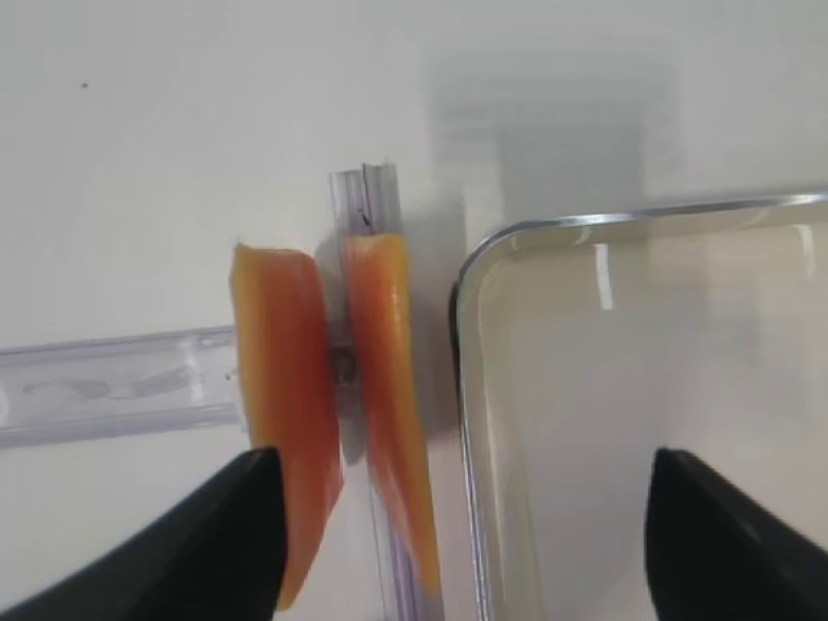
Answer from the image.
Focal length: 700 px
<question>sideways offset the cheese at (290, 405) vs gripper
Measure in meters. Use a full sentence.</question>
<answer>The left/right gap between the gripper fingers and the cheese at (290, 405) measures 0.042 metres to the left.</answer>
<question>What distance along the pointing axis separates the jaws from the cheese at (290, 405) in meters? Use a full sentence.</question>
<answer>Moving straight along its axis, the tool tip reaches the level of the cheese at (290, 405) after 0.049 metres.</answer>
